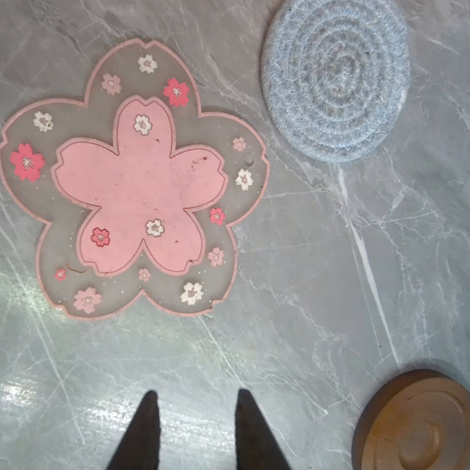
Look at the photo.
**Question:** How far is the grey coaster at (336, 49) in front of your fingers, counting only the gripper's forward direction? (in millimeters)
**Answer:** 165 mm

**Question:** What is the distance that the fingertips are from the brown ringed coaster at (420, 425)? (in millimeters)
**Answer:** 249 mm

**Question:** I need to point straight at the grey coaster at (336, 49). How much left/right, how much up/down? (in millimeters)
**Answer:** 86 mm right / 88 mm up

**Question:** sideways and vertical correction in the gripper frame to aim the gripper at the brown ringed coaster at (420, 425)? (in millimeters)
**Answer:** 170 mm right / 154 mm down

